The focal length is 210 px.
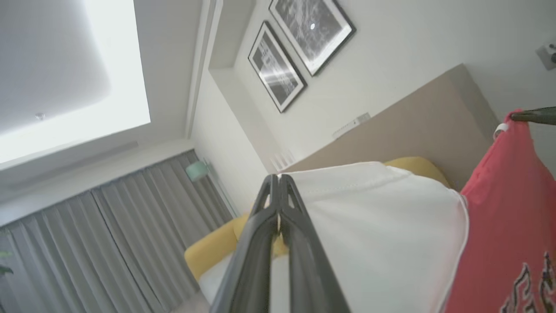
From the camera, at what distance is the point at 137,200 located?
3.145m

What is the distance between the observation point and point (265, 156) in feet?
6.713

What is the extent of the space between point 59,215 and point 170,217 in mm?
1387

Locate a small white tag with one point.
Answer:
[500, 128]

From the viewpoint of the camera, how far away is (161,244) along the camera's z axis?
122.50 inches

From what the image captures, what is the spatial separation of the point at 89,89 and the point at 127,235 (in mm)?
2072

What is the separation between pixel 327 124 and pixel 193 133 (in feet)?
8.211

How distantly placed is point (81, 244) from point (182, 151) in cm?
187.0

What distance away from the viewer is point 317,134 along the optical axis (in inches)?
67.11

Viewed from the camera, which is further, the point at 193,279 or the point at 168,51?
the point at 193,279

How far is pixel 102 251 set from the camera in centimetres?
277.6

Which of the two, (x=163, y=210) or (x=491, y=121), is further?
(x=163, y=210)

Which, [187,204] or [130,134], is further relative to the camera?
[187,204]

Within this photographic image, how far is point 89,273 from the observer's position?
8.680 ft

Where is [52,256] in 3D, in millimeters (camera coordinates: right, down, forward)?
(-2886, 1171, 2535)

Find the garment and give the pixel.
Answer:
(504, 226)

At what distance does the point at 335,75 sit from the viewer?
1.374 metres

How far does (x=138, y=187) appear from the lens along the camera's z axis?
3.209m

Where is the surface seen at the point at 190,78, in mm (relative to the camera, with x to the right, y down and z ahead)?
(-1018, -1018, 2451)
